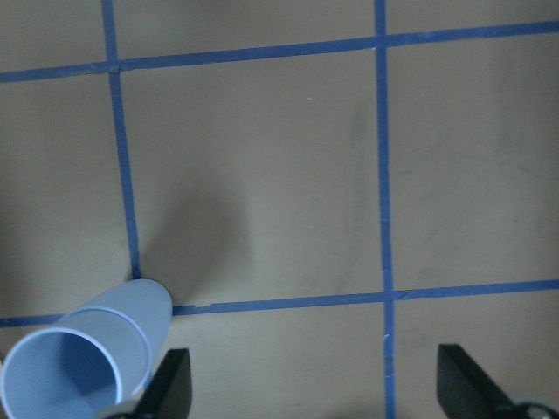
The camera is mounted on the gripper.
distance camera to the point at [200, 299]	15.8 in
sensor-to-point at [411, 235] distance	15.2 in
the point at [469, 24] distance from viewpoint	14.0 in
